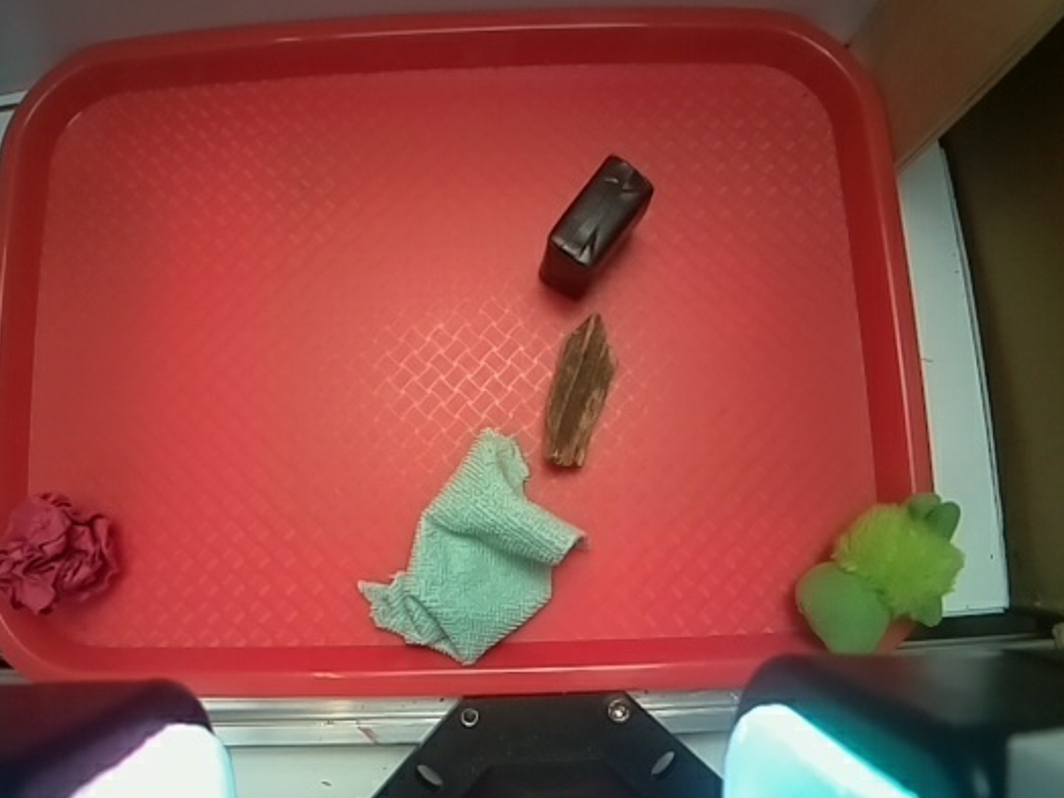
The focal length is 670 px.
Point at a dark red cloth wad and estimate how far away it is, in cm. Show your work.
Pixel: (49, 552)
Opposite edges: (29, 612), (81, 508)
Size in pixels = sqrt((81 - 29)^2 + (612 - 508)^2) = 116 px
True size ≈ 4.7 cm
Distance = focal length * true size / size in pixels = 670 * 4.7 / 116 = 27.1 cm
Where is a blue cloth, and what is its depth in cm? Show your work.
Pixel: (485, 548)
Opposite edges: (413, 644), (528, 501)
Size in pixels = sqrt((528 - 413)^2 + (644 - 501)^2) = 184 px
True size ≈ 7.4 cm
Distance = focal length * true size / size in pixels = 670 * 7.4 / 184 = 26.9 cm
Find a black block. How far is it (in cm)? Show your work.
Pixel: (597, 222)
Opposite edges: (549, 287), (635, 169)
Size in pixels = sqrt((635 - 549)^2 + (287 - 169)^2) = 146 px
True size ≈ 5.7 cm
Distance = focal length * true size / size in pixels = 670 * 5.7 / 146 = 26.2 cm
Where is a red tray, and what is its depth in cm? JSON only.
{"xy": [243, 102], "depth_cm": 30.9}
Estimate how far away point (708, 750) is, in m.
0.273
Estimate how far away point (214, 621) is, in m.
0.285
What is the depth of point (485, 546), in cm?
27.0
